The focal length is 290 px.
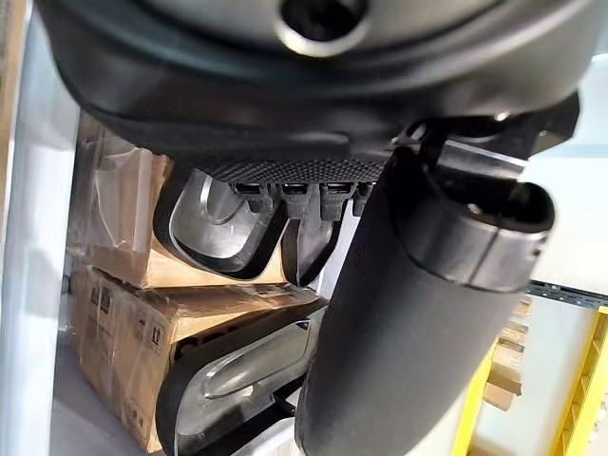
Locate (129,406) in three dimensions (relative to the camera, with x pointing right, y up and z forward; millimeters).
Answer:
(-195, -171, 295)

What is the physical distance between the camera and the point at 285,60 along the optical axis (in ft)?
0.142

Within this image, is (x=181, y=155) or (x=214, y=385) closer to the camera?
(x=181, y=155)

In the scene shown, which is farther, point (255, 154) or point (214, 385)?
point (214, 385)

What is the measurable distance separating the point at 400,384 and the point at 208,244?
0.257 meters

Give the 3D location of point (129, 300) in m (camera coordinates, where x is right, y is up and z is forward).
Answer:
(-0.202, -0.064, 0.307)

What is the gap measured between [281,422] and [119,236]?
286 mm

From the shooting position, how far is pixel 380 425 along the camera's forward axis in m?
0.069

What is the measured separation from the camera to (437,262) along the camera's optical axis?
0.051 meters

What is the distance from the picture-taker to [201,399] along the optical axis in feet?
0.876

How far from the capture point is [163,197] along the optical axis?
0.252 meters

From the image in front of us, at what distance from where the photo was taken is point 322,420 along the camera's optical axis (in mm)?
74

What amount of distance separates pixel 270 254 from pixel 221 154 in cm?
28.2

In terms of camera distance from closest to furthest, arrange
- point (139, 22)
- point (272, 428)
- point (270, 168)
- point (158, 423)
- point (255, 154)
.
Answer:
point (139, 22) < point (255, 154) < point (270, 168) < point (158, 423) < point (272, 428)

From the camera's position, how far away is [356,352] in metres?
0.064

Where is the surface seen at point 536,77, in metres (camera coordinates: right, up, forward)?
(0.033, 0.025, 0.043)

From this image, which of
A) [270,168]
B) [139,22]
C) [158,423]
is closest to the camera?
[139,22]

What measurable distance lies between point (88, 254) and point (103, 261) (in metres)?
0.033

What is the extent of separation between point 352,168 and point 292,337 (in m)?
0.299

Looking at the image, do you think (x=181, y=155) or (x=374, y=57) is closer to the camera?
(x=374, y=57)

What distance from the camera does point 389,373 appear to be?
0.062 m

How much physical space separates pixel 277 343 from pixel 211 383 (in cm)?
8.1

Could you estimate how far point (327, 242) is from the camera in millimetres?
439
